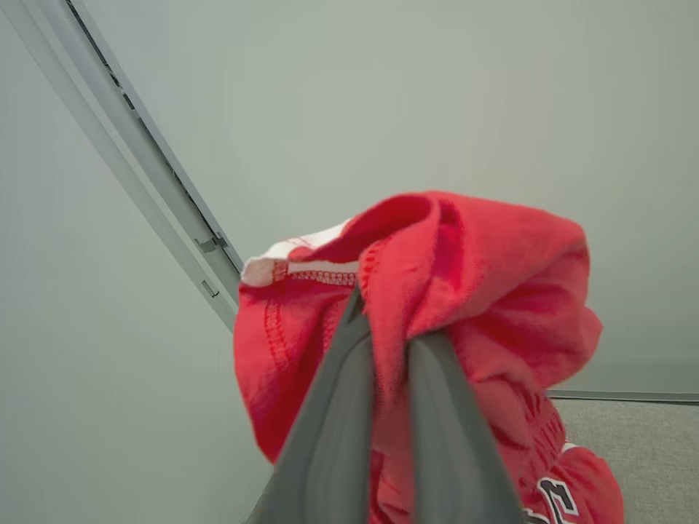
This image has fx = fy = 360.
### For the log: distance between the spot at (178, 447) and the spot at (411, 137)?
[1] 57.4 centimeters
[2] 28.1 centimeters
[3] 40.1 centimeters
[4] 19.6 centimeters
1

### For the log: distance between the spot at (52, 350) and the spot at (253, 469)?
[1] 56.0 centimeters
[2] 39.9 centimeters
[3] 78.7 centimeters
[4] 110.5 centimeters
2

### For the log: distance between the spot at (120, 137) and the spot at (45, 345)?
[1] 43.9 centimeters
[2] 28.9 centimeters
2

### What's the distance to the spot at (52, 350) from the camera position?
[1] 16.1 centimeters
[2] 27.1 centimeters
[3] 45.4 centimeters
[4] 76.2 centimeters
3

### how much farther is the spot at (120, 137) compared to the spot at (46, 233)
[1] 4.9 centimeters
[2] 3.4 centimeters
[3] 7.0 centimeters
3

